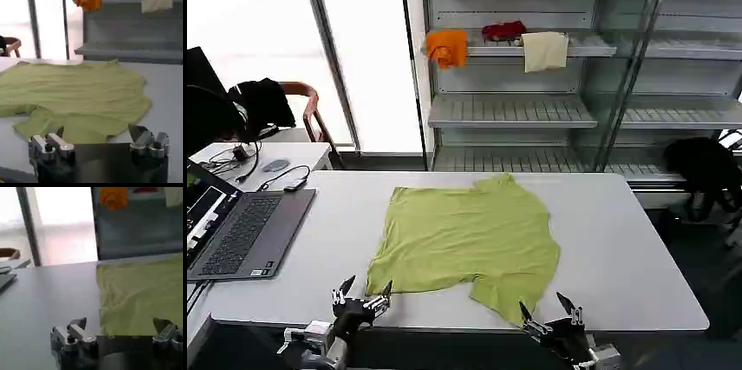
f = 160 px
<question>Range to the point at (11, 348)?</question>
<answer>Approximately 0.25 m</answer>
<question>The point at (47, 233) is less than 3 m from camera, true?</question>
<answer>Yes</answer>
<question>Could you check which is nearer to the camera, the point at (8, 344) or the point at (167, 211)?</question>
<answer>The point at (8, 344)</answer>
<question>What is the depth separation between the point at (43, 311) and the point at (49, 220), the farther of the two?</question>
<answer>Approximately 1.40 m</answer>
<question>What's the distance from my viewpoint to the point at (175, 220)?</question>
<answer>Approximately 1.46 m</answer>
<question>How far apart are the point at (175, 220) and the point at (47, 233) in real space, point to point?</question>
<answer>Approximately 1.30 m</answer>
